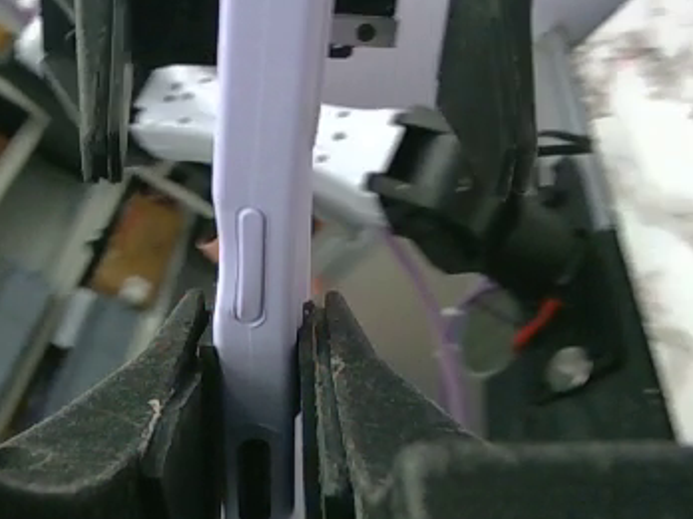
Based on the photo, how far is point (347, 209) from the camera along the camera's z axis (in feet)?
1.667

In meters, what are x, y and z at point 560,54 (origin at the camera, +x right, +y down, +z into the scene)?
(0.191, -0.184, 0.696)

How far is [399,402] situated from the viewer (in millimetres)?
90

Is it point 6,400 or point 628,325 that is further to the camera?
point 6,400

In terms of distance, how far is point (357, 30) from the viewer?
0.764 feet

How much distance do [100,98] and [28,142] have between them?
8.493 feet

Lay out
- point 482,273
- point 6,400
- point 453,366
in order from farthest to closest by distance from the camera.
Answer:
point 6,400 > point 453,366 > point 482,273

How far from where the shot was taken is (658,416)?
42.2cm

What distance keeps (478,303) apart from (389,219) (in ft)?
0.484

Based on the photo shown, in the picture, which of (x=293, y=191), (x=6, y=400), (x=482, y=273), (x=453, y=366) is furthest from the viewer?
(x=6, y=400)

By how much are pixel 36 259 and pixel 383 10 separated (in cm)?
240.3

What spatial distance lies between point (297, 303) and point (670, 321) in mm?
386

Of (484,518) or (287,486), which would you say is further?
(287,486)

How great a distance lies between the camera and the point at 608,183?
0.551 meters

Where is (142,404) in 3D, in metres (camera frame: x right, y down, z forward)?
(-0.023, 0.016, 0.088)

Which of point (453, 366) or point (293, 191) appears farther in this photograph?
point (453, 366)

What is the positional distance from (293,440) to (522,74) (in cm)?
10.5

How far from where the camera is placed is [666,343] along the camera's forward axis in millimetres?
439

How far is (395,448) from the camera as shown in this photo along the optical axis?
76 millimetres

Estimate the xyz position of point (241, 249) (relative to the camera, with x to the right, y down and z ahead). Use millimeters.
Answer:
(-14, -1, 103)

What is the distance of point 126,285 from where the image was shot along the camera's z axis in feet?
7.990

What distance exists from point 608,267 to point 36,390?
1.947 m

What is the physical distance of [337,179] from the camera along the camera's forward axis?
0.487m
